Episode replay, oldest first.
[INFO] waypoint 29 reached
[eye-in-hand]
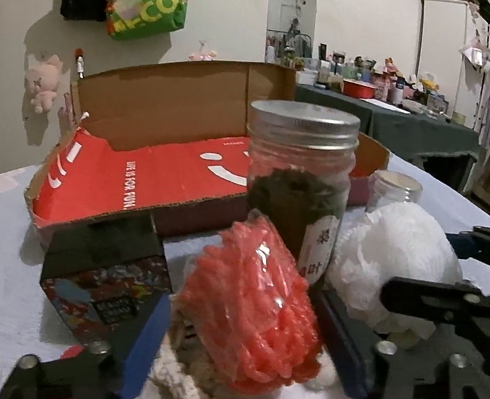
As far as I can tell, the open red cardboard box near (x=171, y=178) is 321 millimeters from the camera.
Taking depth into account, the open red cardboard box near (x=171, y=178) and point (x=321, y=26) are 1451 millimeters apart.
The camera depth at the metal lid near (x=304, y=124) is 107 millimeters.
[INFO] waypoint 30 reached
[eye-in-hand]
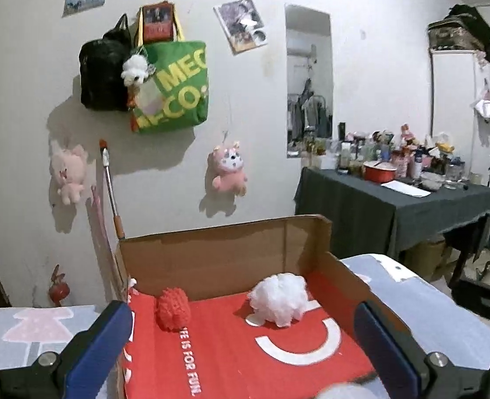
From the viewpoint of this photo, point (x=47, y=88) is 918 millimeters away.
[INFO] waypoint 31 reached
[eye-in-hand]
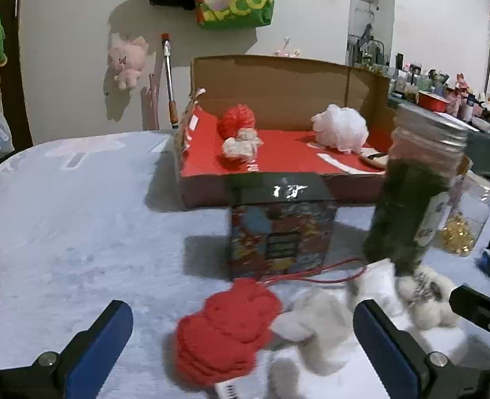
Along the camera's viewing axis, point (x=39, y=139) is 1192 millimeters out.
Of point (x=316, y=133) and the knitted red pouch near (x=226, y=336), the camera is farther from point (x=316, y=133).
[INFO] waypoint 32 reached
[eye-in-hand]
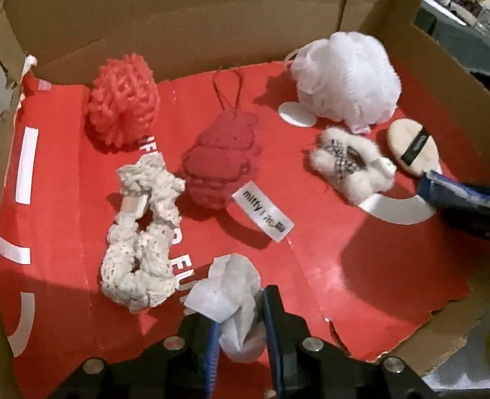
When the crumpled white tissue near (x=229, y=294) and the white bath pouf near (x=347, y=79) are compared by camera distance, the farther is the white bath pouf.
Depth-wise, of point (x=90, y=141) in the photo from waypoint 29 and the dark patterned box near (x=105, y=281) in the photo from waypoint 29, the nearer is the dark patterned box near (x=105, y=281) in the photo from waypoint 29.
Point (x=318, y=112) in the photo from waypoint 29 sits 123 millimeters from the camera.
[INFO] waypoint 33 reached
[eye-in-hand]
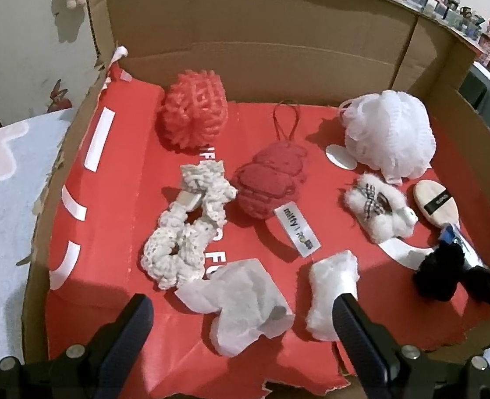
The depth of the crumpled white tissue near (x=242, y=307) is 131 millimeters.
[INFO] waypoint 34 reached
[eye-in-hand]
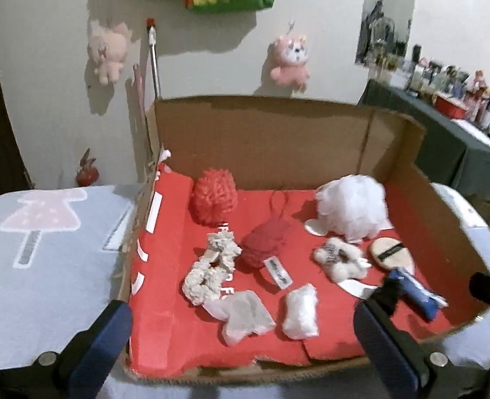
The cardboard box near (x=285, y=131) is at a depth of 334 millimeters.
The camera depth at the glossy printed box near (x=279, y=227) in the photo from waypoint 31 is 163 millimeters.
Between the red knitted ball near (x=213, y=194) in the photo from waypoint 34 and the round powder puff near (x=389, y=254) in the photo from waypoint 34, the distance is 217 millimeters.
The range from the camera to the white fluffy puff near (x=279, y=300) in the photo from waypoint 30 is 381 millimeters.
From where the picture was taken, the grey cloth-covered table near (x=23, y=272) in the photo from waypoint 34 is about 240 millimeters away.
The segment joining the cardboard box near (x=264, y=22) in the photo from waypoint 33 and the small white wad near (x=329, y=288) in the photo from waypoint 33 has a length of 211 millimeters.
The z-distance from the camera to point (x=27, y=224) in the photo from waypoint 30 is 1042 millimeters.
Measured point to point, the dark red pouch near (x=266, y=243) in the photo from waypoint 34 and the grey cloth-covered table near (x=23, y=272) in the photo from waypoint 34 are 301 millimeters apart.
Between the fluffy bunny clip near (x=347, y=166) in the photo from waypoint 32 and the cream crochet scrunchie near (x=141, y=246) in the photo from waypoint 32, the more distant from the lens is the fluffy bunny clip.
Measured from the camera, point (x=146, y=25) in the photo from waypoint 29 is 855 millimeters away.
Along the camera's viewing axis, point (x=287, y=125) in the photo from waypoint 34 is 329 millimeters out.
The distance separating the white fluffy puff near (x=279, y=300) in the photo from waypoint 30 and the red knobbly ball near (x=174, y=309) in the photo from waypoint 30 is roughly 158 millimeters.
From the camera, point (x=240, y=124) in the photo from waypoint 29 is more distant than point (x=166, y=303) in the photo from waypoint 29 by 366 millimeters.
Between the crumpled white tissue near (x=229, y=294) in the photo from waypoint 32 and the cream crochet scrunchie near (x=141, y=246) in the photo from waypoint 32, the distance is 45 millimeters.
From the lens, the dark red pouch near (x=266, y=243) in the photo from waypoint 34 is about 265 millimeters away.
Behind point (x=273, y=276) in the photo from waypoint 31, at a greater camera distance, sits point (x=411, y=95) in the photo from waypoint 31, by 923 millimeters.
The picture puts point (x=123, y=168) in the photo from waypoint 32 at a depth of 126 millimeters.
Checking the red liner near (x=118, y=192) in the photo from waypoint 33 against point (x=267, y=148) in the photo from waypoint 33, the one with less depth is the red liner near (x=118, y=192) in the photo from waypoint 33.
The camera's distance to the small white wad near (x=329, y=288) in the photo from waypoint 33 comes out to 136 millimeters.
